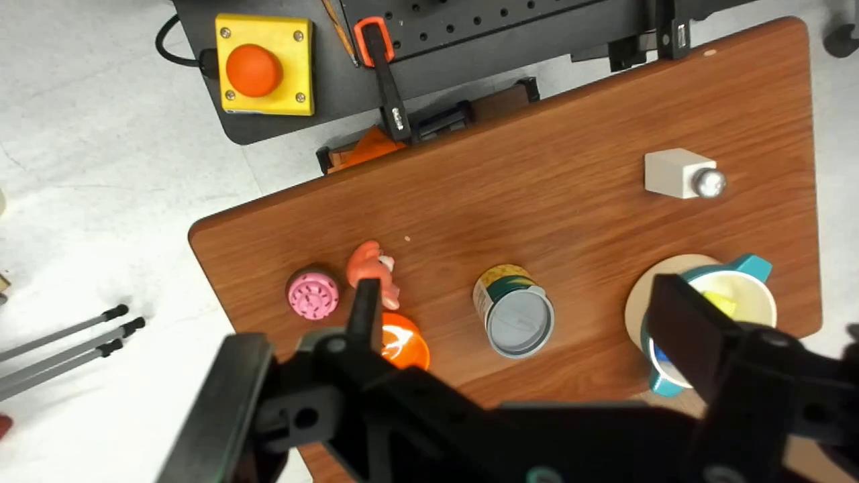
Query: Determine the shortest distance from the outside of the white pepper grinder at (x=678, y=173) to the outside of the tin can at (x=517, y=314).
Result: 13.8 cm
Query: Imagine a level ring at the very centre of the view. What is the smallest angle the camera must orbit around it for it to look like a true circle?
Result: 21 deg
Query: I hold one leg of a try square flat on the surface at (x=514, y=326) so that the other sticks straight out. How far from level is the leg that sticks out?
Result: 86 deg
